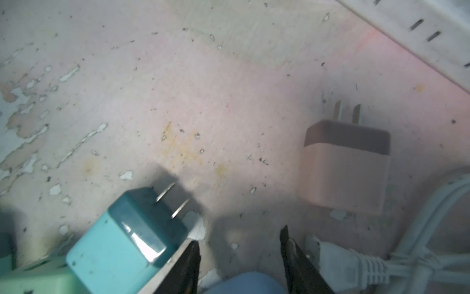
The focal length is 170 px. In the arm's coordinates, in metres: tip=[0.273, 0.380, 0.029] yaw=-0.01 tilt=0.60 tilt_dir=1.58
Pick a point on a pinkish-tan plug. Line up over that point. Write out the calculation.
Pinkish-tan plug: at (346, 167)
Where the gripper would land: (238, 237)
Offset right in the image ≈ 0.059 m
Offset up in the image ≈ 0.043 m
Image right, in the arm's axes = (cos(yaw), sin(yaw)) = (cos(-0.01), sin(-0.01)) = (1.000, -0.010)
Image up, in the arm's axes = (-sin(yaw), cos(yaw)) = (0.010, 1.000)
Move = offset right * image right + offset up * image up = 0.059 * (1.000, -0.010) + 0.043 * (0.010, 1.000) = (0.059, 0.042) m
New position = tip + move = (0.273, 0.380) + (0.059, 0.042) = (0.332, 0.422) m
Length of the move = sqrt(0.059^2 + 0.042^2) = 0.072 m
Lined up before moving (within 0.02 m)? 0.072 >= 0.02, so no
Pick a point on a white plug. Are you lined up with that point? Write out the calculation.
White plug: at (355, 265)
Where the gripper would land: (238, 237)
Offset right in the image ≈ 0.070 m
Offset up in the image ≈ -0.010 m
Image right, in the arm's axes = (cos(yaw), sin(yaw)) = (cos(-0.01), sin(-0.01)) = (1.000, -0.010)
Image up, in the arm's axes = (-sin(yaw), cos(yaw)) = (0.010, 1.000)
Move = offset right * image right + offset up * image up = 0.070 * (1.000, -0.010) + (-0.010) * (0.010, 1.000) = (0.070, -0.011) m
New position = tip + move = (0.273, 0.380) + (0.070, -0.011) = (0.343, 0.369) m
Length of the move = sqrt(0.070^2 + (-0.011)^2) = 0.071 m
Lined up (within 0.02 m)? 0.071 >= 0.02, so no
